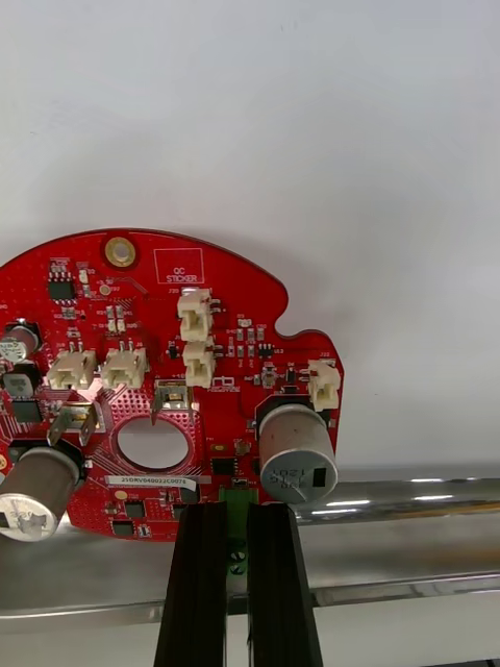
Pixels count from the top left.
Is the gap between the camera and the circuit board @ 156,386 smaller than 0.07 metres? no
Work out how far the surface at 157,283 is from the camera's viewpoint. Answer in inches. around 3.9 inches
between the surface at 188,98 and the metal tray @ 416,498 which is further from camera the metal tray @ 416,498
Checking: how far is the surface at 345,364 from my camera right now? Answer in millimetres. around 132 millimetres
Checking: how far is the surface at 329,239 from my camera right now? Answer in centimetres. around 11.3 centimetres
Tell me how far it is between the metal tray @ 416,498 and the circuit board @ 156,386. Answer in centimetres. around 11.7 centimetres
